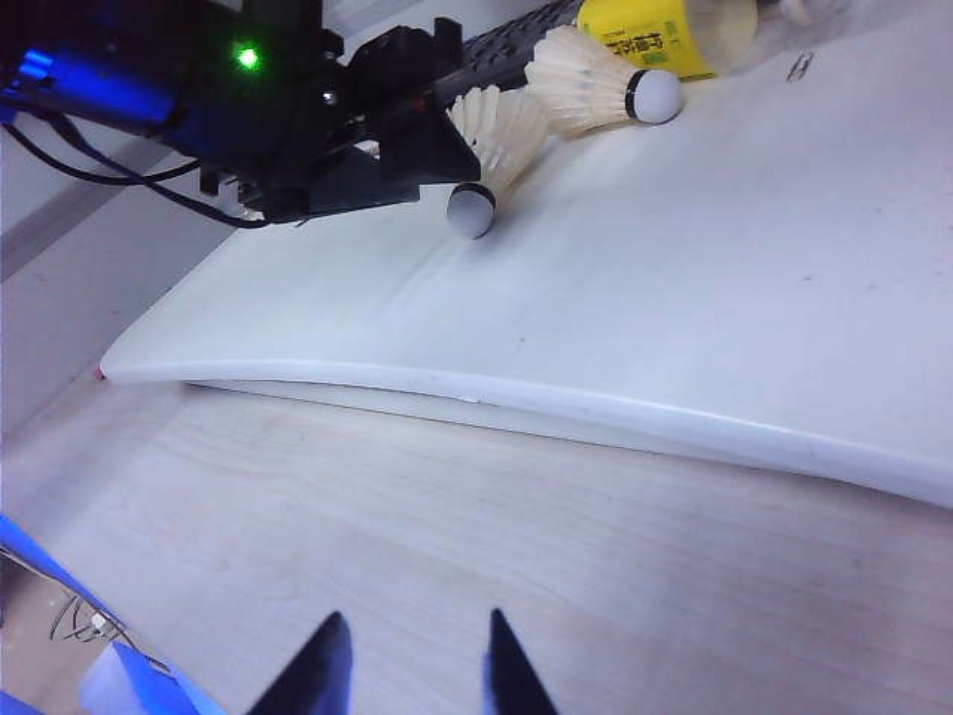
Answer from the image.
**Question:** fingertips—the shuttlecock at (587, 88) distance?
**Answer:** Roughly 343 millimeters.

